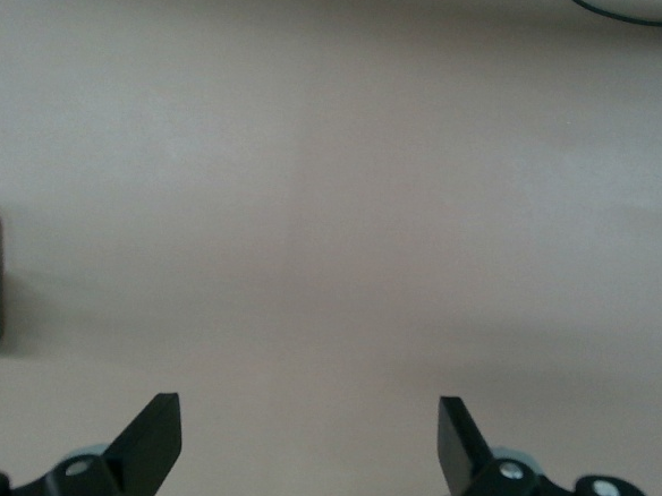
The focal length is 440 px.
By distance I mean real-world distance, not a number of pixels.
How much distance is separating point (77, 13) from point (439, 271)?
59.1 cm

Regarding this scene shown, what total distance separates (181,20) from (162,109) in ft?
0.386

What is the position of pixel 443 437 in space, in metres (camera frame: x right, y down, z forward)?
(0.037, 0.062, 0.141)

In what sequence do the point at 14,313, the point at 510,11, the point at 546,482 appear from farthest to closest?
the point at 14,313 → the point at 510,11 → the point at 546,482

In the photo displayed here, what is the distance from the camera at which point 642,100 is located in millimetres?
568

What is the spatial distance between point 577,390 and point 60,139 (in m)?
0.793

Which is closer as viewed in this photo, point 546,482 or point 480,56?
point 546,482

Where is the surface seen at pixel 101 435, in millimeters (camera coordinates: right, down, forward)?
(-328, 269, 631)

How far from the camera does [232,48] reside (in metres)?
0.579

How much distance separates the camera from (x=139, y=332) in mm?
616

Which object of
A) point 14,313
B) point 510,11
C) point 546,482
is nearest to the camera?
point 546,482

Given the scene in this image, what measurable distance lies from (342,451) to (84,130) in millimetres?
569

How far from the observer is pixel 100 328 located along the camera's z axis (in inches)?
24.31

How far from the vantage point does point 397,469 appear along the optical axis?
624 mm

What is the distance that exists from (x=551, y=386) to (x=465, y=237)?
24.7 cm

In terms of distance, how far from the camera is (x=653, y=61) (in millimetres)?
563

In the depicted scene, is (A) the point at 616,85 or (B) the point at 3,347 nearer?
(A) the point at 616,85

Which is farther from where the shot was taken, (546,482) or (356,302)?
(356,302)

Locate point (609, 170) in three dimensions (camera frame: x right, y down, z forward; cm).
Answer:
(37.6, -10.5, 57.8)

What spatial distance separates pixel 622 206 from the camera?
0.581 meters

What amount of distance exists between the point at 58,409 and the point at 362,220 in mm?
508

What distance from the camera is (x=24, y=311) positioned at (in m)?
0.618

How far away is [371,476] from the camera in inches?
24.63
